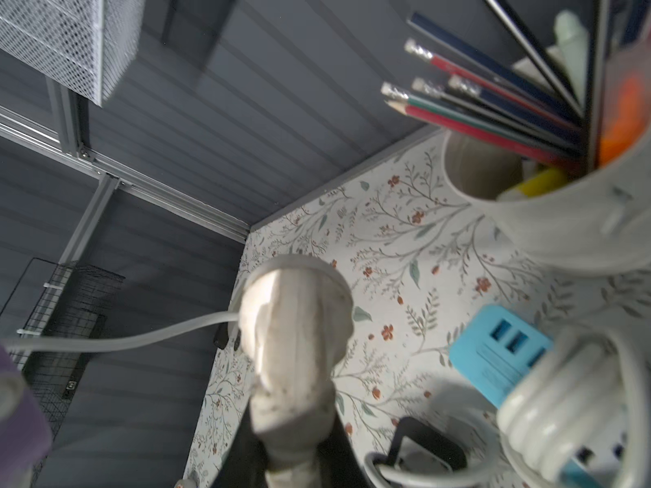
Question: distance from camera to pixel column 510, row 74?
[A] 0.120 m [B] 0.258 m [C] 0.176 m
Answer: C

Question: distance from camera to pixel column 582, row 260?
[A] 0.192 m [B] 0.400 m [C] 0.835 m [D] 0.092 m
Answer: A

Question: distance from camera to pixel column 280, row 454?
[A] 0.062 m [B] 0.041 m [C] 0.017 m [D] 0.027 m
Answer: A

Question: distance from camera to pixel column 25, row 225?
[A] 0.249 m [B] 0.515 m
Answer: B

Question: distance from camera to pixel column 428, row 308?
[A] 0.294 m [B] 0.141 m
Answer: A

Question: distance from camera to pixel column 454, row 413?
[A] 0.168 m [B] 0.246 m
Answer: B

